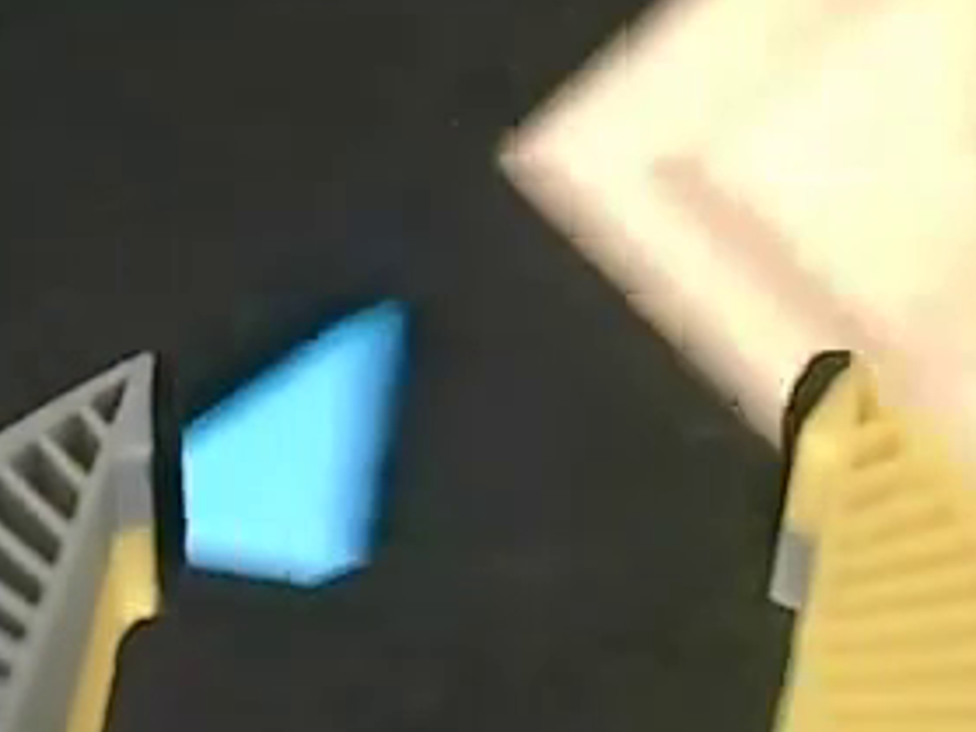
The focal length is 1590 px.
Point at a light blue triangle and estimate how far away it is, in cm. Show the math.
Position in the image: (285, 460)
Edges: (201, 420), (387, 451)
Size in pixels = sqrt((387 - 201)^2 + (451 - 420)^2) = 189 px
Real size ≈ 2.2 cm
Distance from the camera = focal length * real size / size in pixels = 1590 * 2.2 / 189 = 18.5 cm
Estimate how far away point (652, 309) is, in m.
0.18
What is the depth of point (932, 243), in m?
0.17
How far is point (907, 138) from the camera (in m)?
0.17
